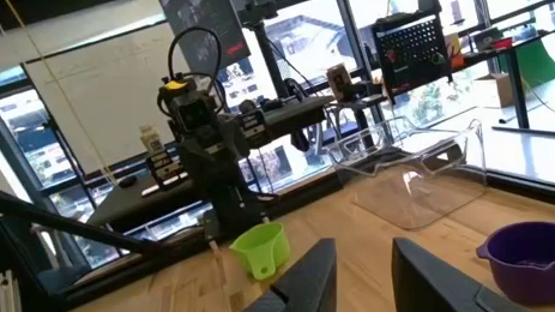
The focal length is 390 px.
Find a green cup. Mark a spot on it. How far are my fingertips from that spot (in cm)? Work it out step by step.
Where the fingertips would meet: pixel (369, 253), depth ≈ 10.9 cm
Green cup: pixel (271, 250), depth ≈ 54.8 cm
Forward = object depth − fingertip depth = 54.8 − 10.9 = 43.9 cm
Right of the fingertips ≈ -9.6 cm
Down from the fingertips ≈ 7.1 cm
Distance = √(forward² + right² + down²) = √(43.9² + (-9.6)² + 7.1²) = 45.5 cm
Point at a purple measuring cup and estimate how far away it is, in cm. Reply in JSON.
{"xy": [532, 250], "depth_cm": 36.5}
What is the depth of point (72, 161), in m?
2.92
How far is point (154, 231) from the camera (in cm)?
100.7
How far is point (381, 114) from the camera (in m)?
2.81
